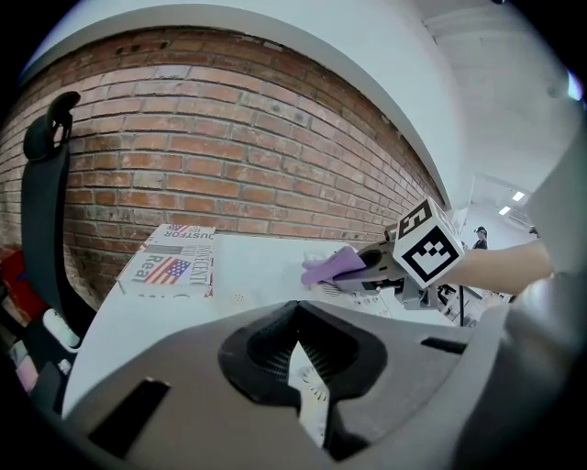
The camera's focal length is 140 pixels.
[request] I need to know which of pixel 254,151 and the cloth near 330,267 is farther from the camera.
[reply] pixel 254,151
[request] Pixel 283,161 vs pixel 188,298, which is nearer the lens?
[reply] pixel 188,298
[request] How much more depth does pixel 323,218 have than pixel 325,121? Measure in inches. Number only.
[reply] 7.0
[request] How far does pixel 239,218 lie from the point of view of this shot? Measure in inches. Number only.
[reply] 18.3
